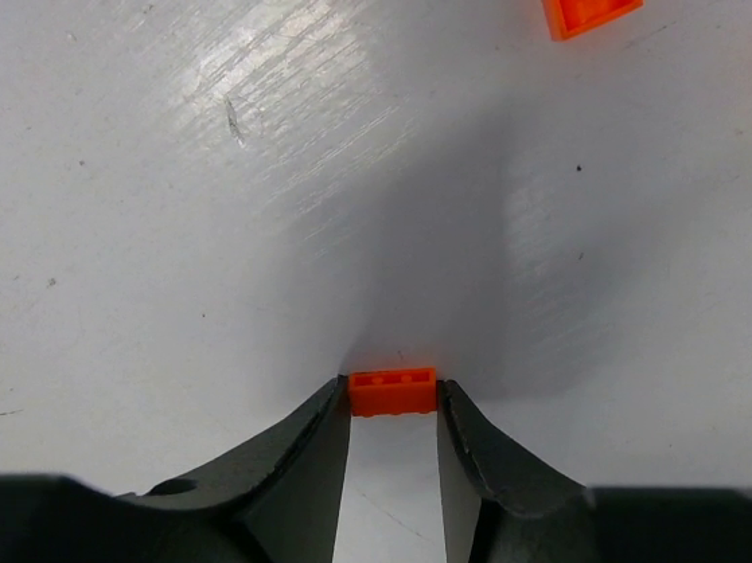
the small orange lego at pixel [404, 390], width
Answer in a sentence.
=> My estimate is 0.012 m.
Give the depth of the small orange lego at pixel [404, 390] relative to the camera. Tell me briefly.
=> 0.144 m, roughly.
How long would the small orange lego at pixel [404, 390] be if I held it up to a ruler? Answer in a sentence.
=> I'd put the small orange lego at pixel [404, 390] at 0.023 m.
